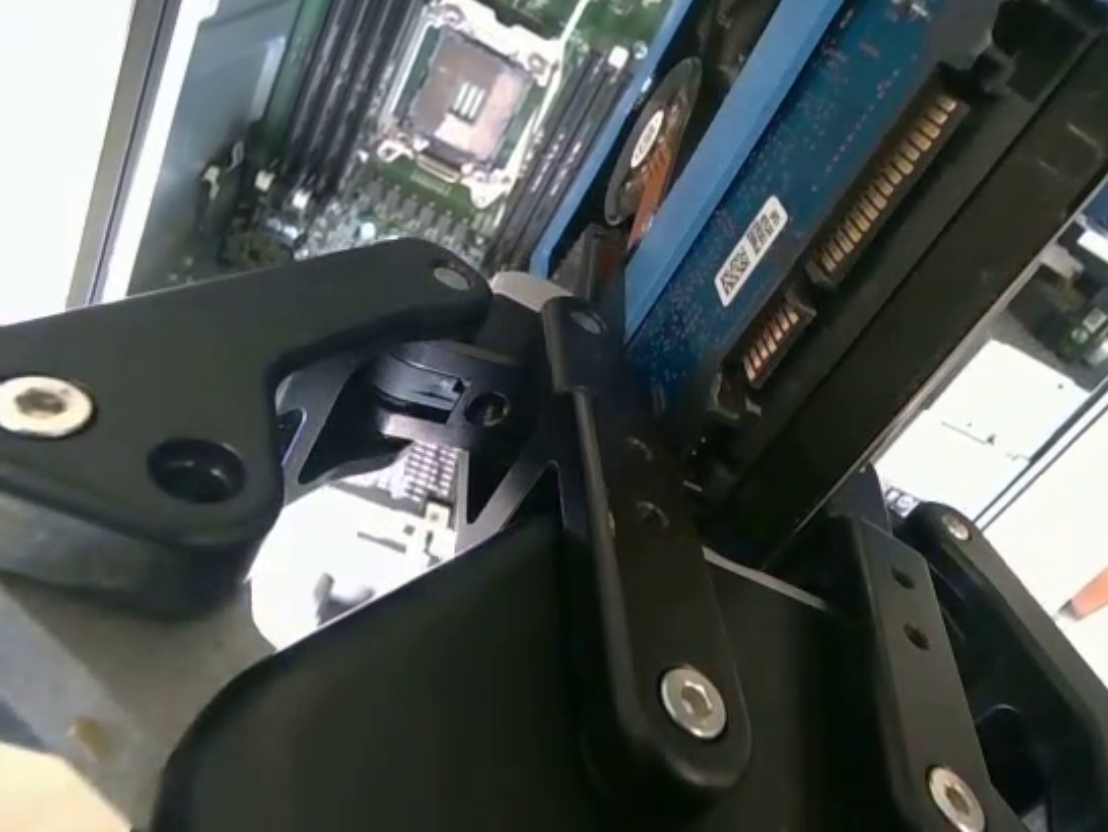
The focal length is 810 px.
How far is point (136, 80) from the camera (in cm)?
29.1
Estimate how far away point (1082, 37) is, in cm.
8.0
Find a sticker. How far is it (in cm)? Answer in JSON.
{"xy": [768, 222], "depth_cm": 11.0}
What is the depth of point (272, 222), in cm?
46.1
